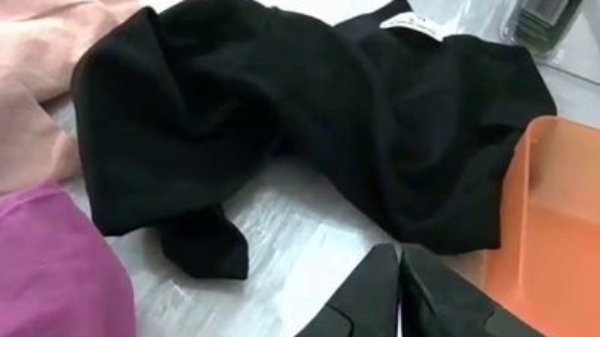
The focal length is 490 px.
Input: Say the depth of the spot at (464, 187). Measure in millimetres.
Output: I'd say 265 mm.
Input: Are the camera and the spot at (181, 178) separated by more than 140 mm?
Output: Yes.
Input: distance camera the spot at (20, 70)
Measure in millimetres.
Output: Looks like 297 mm.
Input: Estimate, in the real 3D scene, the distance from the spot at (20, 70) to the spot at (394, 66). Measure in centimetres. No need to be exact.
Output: About 22 cm apart.
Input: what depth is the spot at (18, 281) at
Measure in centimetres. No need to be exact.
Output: 17 cm, roughly.
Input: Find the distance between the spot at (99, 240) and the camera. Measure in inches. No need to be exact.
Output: The spot at (99, 240) sits about 8 in away.
